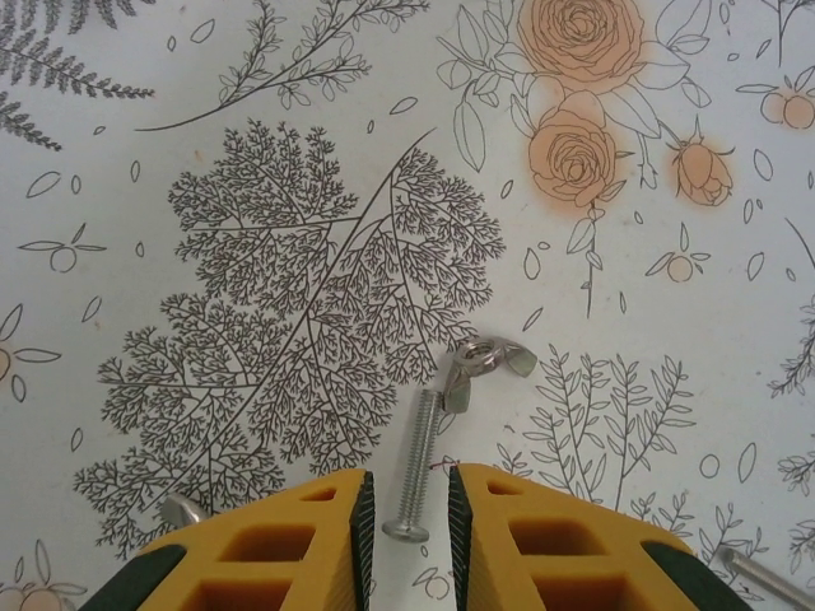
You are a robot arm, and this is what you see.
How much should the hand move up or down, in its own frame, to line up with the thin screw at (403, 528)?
Down by 4 cm.

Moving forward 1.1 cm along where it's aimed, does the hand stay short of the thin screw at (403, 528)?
Yes.

